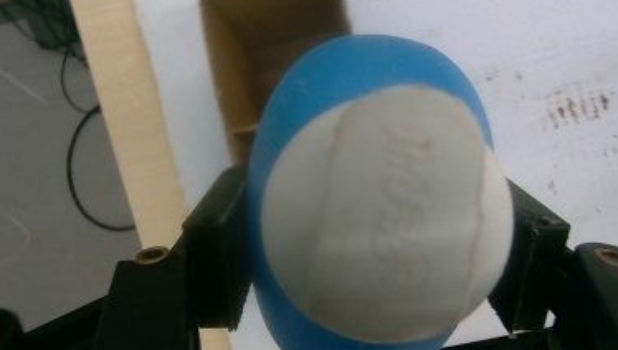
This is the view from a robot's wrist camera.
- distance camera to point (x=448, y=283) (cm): 6.5
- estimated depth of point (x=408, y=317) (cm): 6.6
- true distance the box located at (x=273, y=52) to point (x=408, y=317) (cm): 37.2
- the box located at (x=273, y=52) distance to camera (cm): 39.6
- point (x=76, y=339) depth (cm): 6.9
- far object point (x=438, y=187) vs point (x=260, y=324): point (x=260, y=324)
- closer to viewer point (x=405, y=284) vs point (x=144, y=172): point (x=405, y=284)
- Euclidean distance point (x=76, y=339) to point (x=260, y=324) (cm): 40.6
